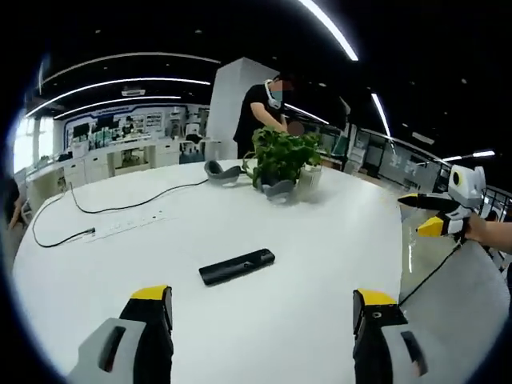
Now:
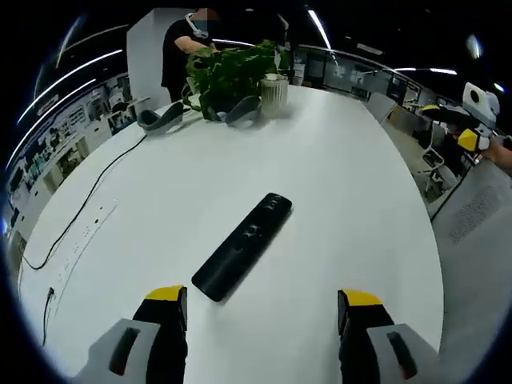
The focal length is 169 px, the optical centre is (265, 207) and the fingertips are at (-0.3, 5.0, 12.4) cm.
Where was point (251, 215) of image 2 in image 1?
[249, 255]
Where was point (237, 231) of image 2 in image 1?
[238, 259]
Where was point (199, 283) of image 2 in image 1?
[202, 273]
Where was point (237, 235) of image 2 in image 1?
[237, 260]
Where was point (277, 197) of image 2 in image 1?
[267, 251]
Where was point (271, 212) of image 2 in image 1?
[260, 258]
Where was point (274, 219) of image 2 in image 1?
[260, 262]
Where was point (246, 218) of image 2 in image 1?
[245, 256]
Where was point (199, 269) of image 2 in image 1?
[206, 266]
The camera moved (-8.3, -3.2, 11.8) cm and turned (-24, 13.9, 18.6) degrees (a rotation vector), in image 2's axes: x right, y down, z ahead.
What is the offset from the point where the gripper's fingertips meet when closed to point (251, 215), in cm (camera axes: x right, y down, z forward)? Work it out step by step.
In image 1: (249, 255)
Lens distortion: small
Without the rotation = (249, 255) rotated by (24, -13.9, -18.6) degrees = (212, 194)
Parallax in x = 212 - 251 = -39 px
Pixels from centre = 212 - 265 = -53 px
Depth = (focal length × move right - pixels from centre × move ahead) / parallax = (169 × (-8.3) - (-53) × 11.8) / (-39) = (-1402.7 - (-625.4)) / (-39) = -777.3 / (-39) = 19.9 cm
Right of the camera = (x - centre x) × depth / focal length = (251 - 265) × 19.9 / 169 = -1.6 cm
Down from the camera = (y - centre y) × depth / focal length = (215 - 207) × 19.9 / 169 = 0.9 cm
From the fingertips = (right, down, depth) - fingertips = (-1.6, 0.9, 19.9) - (-0.3, 5.0, 12.4) = (-1.3, -4.1, 7.5) cm
Between the fingers? no
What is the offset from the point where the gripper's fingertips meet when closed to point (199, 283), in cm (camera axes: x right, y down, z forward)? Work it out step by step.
In image 1: (202, 273)
Lens distortion: too large to triangulate
Depth by eye ≈ 14.3 cm
Right of the camera ≈ -6.3 cm
Down from the camera ≈ 7.3 cm
From the fingertips = (right, down, depth) - fingertips = (-6.3, 7.3, 14.3) - (-0.3, 5.0, 12.4) = (-6.0, 2.3, 1.9) cm
Between the fingers? no
